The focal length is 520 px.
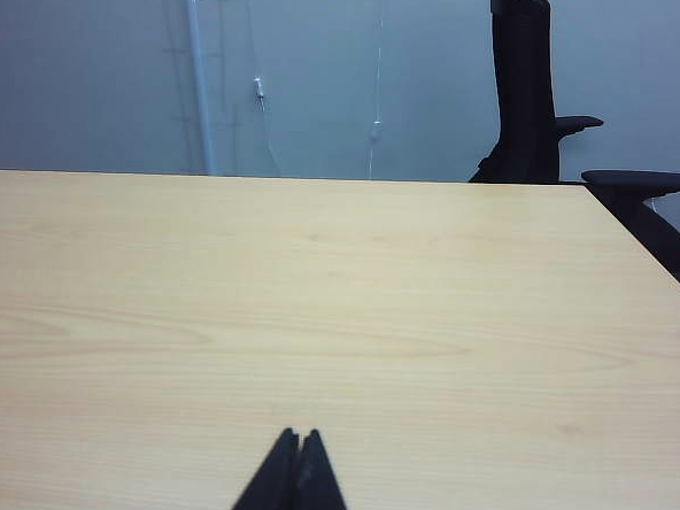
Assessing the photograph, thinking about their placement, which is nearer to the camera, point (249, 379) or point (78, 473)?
point (78, 473)

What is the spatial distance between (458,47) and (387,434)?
5.925 feet

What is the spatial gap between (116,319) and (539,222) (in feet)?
1.53

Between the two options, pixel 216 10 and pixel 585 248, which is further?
pixel 216 10

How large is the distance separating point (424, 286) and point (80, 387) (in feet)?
0.94

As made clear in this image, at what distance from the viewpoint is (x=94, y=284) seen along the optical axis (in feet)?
1.58

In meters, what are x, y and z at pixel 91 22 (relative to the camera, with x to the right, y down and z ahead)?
(-0.873, -0.818, 1.855)

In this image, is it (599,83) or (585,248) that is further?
(599,83)

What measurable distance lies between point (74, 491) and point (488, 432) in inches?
9.35

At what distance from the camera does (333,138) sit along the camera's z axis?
2.05 meters

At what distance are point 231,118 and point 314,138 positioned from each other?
325 millimetres

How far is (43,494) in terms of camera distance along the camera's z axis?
0.28 metres

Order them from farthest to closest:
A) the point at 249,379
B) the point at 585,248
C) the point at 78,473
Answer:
the point at 585,248 → the point at 249,379 → the point at 78,473

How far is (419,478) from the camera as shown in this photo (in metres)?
0.29

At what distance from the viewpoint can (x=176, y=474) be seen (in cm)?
29.4

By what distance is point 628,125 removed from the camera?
6.244 feet

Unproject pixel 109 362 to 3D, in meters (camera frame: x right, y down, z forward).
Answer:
(-0.165, 0.077, 0.382)

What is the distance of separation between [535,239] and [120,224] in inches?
18.39

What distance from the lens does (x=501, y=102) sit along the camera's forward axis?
135.7 cm

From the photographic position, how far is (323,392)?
1.163ft

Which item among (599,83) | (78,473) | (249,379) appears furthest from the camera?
(599,83)

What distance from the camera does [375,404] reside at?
343 mm

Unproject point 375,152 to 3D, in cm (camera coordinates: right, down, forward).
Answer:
(14.0, -40.9, 206.9)
